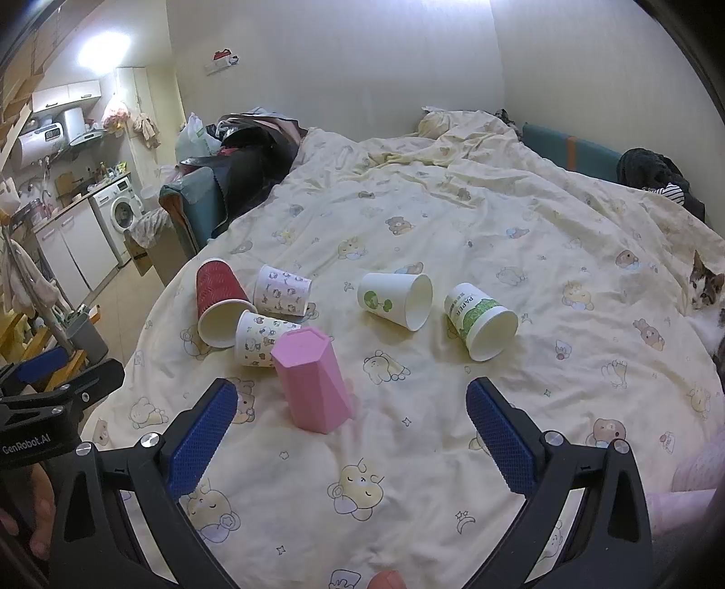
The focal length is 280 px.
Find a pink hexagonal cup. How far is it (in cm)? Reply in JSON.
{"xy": [306, 363], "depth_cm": 22.0}
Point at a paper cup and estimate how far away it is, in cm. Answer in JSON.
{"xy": [484, 324], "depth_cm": 27.1}
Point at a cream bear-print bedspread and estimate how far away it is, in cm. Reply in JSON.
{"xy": [403, 490], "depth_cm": 19.8}
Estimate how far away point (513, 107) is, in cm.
118.0
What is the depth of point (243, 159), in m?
0.829
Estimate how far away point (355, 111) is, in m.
1.378
